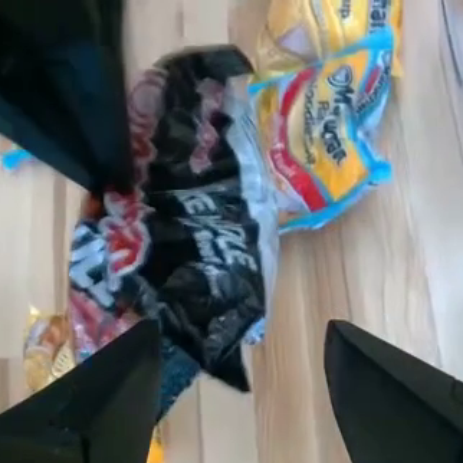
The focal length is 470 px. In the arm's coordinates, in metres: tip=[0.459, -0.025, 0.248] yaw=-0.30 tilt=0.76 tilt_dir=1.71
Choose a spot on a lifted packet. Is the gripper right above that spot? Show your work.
Lifted packet: pixel (173, 273)
Spot straight below the gripper: (353, 387)
Error right in the picture: about -0.023 m
Error up in the picture: about 0.020 m
Picture right, in the arm's axes = (cos(yaw), sin(yaw)) = (cos(-0.30), sin(-0.30)) = (0.955, -0.296)
Picture up, in the arm's axes = (-sin(yaw), cos(yaw)) = (0.296, 0.955)
Move = error right * picture right + error up * picture up = -0.023 * (0.955, -0.296) + 0.020 * (0.296, 0.955) = (-0.016, 0.026) m
New position = tip + move = (0.459, -0.025) + (-0.016, 0.026) = (0.443, 0.001) m
Length of the move = sqrt((-0.016)^2 + 0.026^2) = 0.031 m
Lined up (within 0.02 m)? 0.031 >= 0.02, so no
